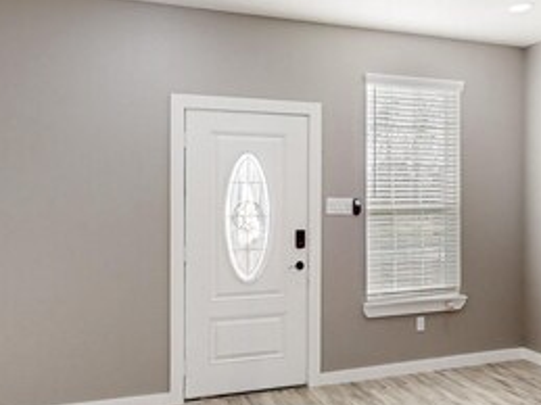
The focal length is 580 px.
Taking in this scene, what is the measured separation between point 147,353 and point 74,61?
2019 mm

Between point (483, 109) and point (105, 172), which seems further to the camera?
point (483, 109)

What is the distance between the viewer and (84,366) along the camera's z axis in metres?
3.93

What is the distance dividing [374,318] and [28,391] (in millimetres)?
2503

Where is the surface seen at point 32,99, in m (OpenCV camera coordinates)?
(-1.51, -0.67, 3.84)

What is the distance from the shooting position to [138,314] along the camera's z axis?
403cm

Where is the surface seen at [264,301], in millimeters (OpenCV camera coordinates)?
(-27, 733, 4305)

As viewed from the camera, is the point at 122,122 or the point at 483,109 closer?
the point at 122,122

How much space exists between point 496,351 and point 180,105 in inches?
132

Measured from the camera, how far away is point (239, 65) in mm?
4228

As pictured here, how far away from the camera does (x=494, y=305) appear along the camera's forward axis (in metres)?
4.90

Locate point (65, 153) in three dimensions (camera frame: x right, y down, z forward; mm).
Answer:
(-1316, -323, 3896)

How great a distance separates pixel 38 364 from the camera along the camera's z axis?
386 centimetres

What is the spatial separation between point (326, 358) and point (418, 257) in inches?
43.8

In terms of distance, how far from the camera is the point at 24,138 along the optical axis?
12.6ft

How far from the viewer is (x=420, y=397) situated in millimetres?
4104

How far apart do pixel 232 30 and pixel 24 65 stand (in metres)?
1.41

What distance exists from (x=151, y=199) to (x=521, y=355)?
3.46 m

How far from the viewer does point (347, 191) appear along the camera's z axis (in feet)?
14.8

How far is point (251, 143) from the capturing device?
4278mm

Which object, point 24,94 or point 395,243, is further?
point 395,243
